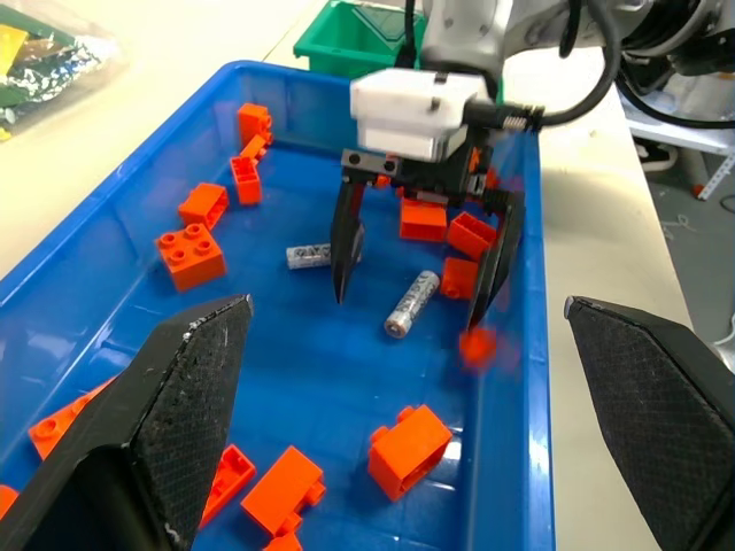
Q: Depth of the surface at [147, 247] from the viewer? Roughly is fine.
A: 269 mm
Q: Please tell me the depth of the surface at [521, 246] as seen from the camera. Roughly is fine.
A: 234 mm
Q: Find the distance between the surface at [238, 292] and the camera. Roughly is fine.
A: 267 mm
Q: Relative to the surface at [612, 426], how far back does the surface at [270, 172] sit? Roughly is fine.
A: 266 mm
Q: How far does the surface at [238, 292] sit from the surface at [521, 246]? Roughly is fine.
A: 161 mm
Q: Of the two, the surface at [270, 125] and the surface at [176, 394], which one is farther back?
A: The surface at [270, 125]
